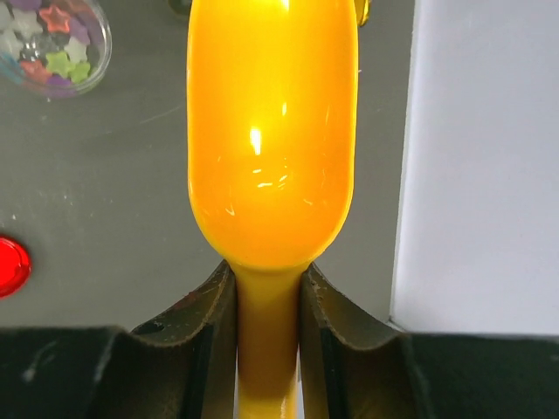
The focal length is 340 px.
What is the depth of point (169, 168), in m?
0.380
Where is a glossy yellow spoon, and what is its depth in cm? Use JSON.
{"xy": [272, 63], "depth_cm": 9.8}
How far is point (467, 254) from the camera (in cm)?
60.5
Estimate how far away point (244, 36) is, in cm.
9.8
